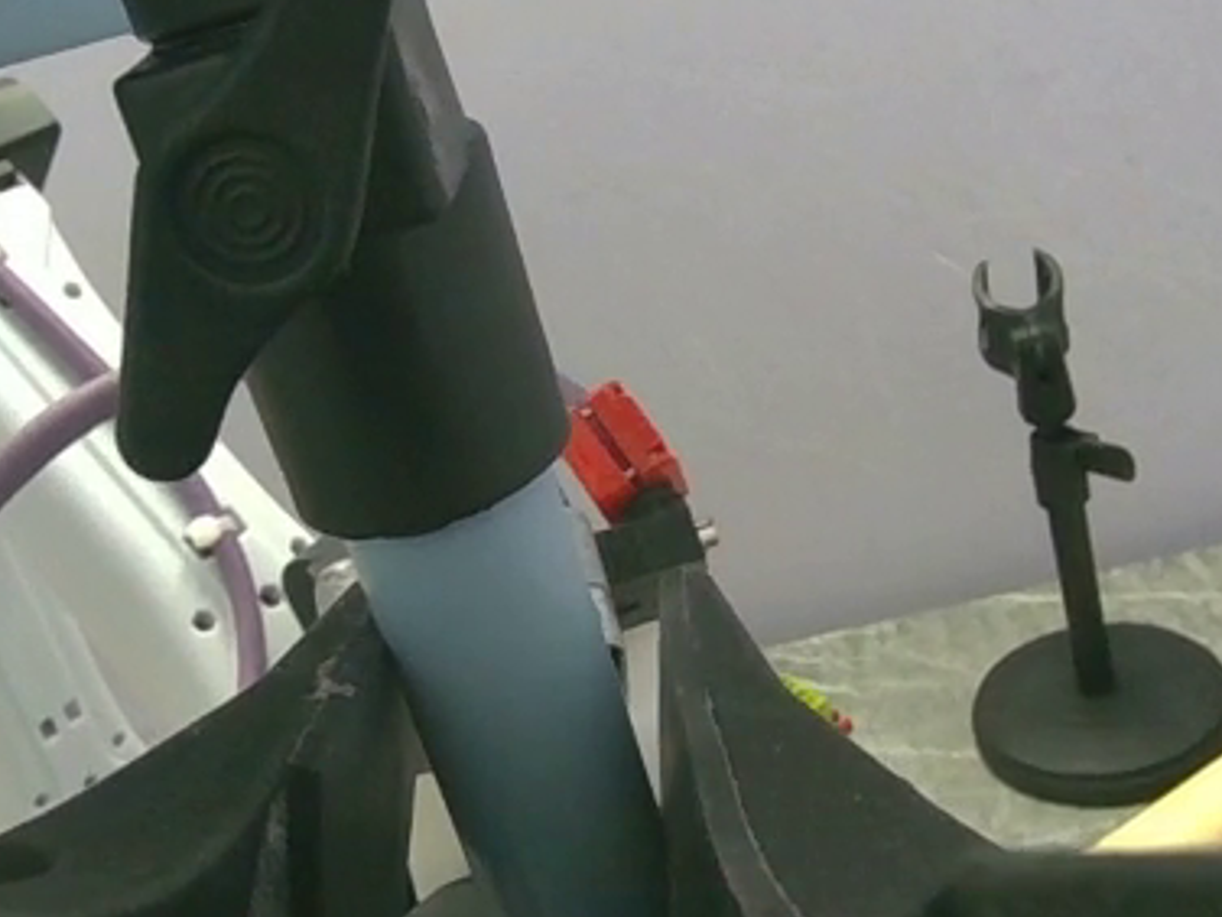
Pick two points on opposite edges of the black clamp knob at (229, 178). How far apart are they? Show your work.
Actual span ~ 1.5 cm
Opposite edges: (139, 165), (364, 199)
Span in pixels = sqrt((364 - 139)**2 + (199 - 165)**2) = 228 px
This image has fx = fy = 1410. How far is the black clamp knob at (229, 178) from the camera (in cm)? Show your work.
Distance from the camera = focal length * actual span / span in pixels = 1410 * 1.5 / 228 = 9.3 cm
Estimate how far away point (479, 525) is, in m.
0.12
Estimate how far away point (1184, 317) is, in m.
0.73
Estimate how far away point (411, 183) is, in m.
0.10
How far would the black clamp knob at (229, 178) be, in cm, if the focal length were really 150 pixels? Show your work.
Distance from the camera = focal length * actual span / span in pixels = 150 * 1.5 / 228 = 1.0 cm
